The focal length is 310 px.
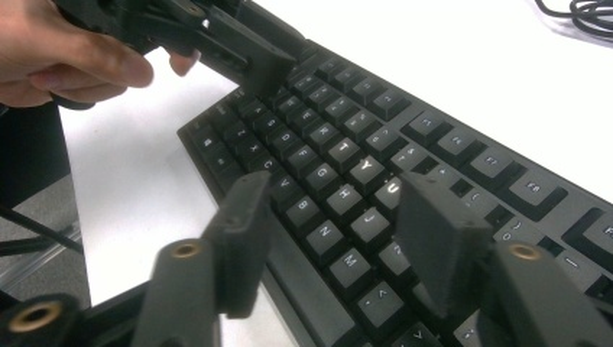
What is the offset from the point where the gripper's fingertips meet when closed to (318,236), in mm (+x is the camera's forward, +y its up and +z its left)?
(31, -20, 3)

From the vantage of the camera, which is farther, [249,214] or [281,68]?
[281,68]

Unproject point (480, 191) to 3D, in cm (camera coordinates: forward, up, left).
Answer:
(13.4, -0.7, -7.5)

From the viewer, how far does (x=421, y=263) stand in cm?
8.5

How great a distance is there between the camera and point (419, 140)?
0.16 metres

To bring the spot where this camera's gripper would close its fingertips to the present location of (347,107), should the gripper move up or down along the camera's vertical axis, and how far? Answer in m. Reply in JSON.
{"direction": "up", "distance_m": 0.048}

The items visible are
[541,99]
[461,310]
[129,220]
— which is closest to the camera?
[461,310]

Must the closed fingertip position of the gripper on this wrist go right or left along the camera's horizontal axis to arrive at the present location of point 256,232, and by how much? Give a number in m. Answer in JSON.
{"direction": "left", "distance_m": 0.021}

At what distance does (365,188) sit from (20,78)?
18.2 cm

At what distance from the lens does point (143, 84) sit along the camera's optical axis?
0.16 m

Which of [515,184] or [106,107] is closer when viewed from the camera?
[515,184]

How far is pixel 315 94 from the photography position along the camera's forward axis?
0.662 ft

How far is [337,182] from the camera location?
6.31 inches

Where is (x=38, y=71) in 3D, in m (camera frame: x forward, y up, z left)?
(0.155, 0.051, 0.133)

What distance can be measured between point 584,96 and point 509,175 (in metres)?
0.08

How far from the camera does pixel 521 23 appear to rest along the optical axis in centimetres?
21.6

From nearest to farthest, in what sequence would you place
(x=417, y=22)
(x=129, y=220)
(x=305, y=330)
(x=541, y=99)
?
(x=305, y=330), (x=541, y=99), (x=129, y=220), (x=417, y=22)

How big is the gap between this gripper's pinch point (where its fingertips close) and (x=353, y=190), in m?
0.04

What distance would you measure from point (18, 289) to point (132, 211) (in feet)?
4.14

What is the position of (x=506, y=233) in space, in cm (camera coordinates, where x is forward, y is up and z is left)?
(12.0, -2.3, -7.8)

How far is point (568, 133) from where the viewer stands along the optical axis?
0.16 metres

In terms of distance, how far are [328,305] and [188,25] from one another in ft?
0.43

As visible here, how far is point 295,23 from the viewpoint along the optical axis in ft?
0.99

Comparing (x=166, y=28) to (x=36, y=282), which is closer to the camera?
(x=166, y=28)

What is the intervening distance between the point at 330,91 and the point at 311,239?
100mm

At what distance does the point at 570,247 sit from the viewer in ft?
0.37

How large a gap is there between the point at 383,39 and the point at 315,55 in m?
0.06
